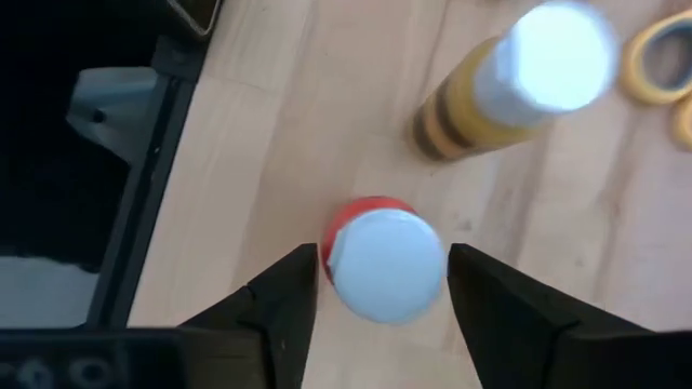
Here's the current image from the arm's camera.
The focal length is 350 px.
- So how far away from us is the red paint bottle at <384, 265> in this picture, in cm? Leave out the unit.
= 8
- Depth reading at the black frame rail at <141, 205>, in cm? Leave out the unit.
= 16
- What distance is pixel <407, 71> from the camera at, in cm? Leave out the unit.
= 17
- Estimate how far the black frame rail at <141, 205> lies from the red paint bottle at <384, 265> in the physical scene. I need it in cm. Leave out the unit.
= 13
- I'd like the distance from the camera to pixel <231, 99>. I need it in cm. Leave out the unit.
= 16
